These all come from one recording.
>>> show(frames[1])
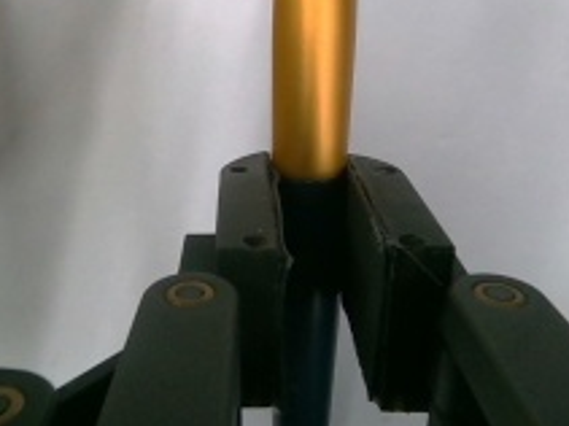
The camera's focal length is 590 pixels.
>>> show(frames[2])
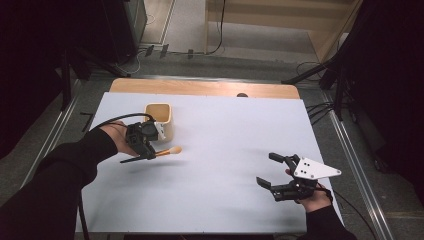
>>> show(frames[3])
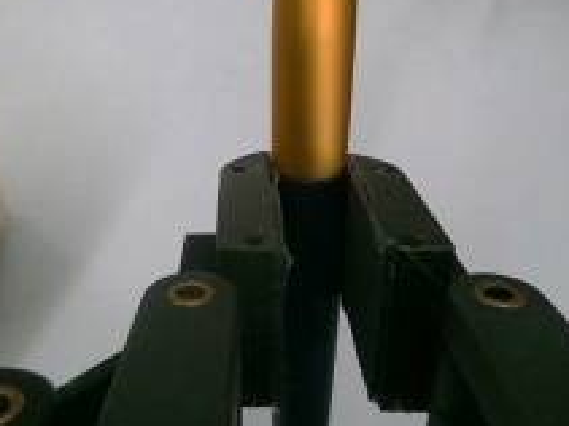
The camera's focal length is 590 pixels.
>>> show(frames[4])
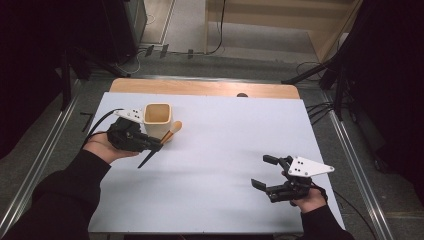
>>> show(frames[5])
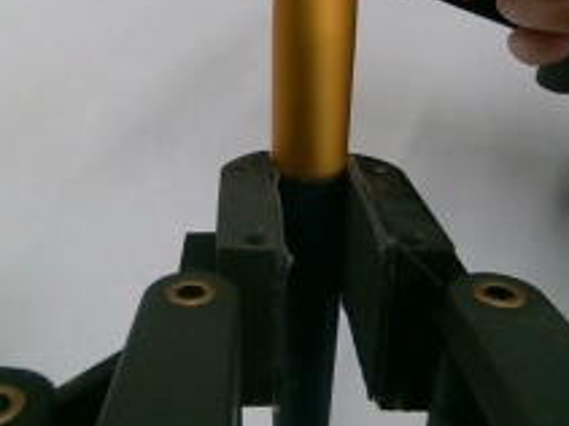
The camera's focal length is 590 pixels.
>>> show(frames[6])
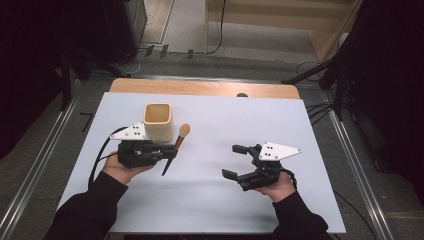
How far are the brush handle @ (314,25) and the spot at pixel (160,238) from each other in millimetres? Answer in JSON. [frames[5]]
{"result_mm": 204}
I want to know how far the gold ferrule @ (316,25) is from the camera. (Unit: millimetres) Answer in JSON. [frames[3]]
{"result_mm": 79}
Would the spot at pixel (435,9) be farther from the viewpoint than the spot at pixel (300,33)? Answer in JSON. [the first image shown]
{"result": true}
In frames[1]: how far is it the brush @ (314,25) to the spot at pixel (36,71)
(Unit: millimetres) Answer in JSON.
{"result_mm": 93}
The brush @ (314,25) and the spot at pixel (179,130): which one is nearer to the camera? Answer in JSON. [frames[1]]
{"result": "brush @ (314,25)"}
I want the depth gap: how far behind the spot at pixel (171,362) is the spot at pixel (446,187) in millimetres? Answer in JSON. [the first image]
{"result_mm": 100}
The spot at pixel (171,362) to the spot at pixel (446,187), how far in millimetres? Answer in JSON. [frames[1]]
{"result_mm": 117}
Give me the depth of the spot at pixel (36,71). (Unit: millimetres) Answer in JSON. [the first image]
{"result_mm": 142}
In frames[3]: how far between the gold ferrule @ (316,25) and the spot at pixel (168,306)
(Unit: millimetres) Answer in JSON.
{"result_mm": 42}
